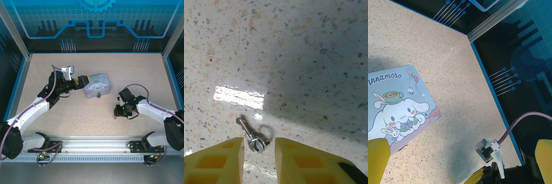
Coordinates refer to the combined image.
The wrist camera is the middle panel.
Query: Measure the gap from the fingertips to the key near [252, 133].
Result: It's 30 millimeters.
